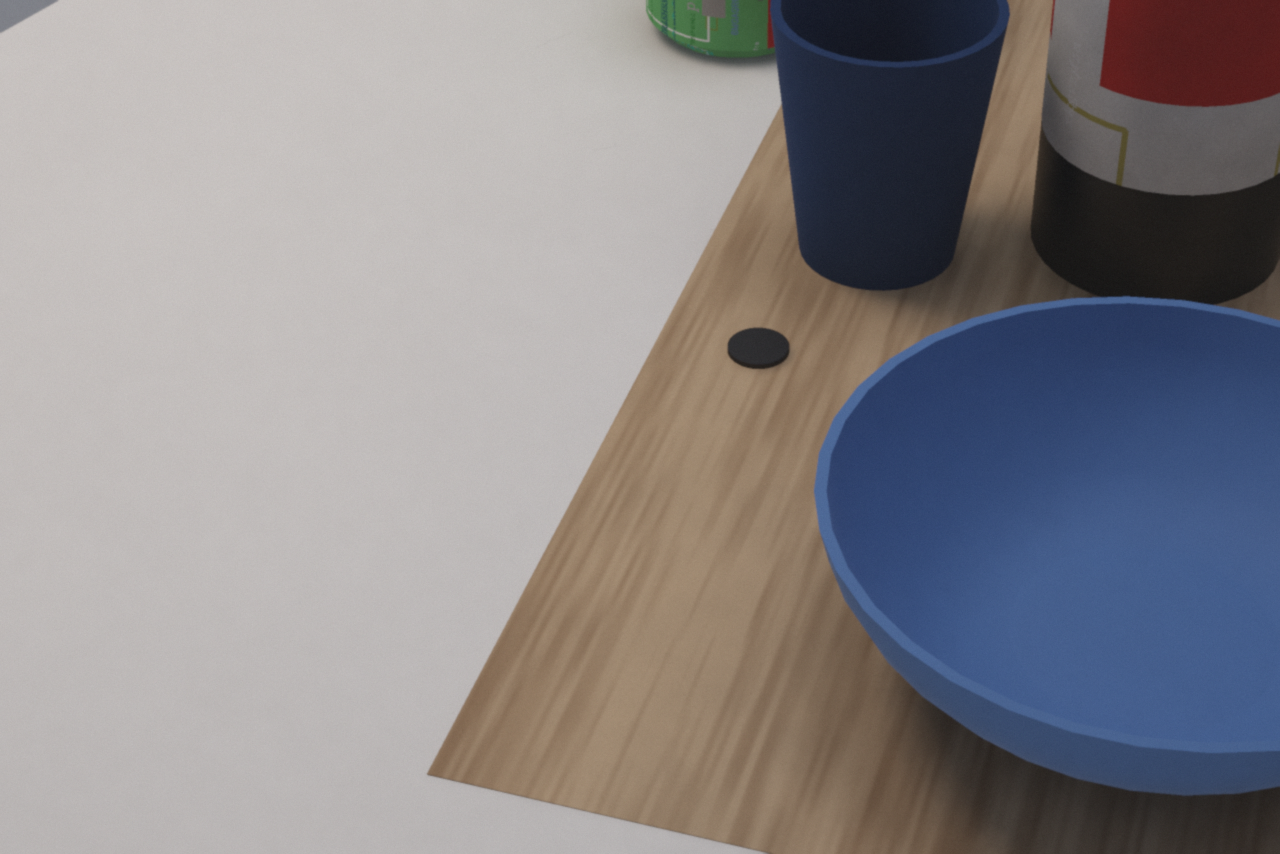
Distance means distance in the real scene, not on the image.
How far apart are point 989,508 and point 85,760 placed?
23.7cm

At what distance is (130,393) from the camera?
0.680 metres

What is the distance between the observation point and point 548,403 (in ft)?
2.207

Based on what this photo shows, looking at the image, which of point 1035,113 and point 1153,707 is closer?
point 1153,707

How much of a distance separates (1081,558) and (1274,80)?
0.153m

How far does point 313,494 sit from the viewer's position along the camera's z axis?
643 mm

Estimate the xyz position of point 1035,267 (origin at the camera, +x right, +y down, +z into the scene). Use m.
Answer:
(0.120, -0.049, 0.721)

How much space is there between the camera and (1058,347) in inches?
24.64

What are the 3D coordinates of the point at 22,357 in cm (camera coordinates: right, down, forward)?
(-18.1, -2.0, 69.4)

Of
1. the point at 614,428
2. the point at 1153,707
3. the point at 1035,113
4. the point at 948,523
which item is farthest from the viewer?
the point at 1035,113

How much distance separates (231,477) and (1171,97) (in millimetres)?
281

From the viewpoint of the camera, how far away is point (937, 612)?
58.8 cm

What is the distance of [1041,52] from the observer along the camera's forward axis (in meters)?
0.823

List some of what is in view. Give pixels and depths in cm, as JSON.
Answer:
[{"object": "coin", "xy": [758, 348], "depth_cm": 68.7}]

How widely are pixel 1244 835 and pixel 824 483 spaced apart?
0.126 meters

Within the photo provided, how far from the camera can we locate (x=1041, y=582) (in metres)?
0.603

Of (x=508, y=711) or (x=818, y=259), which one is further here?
(x=818, y=259)

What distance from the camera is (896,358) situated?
1.985 ft
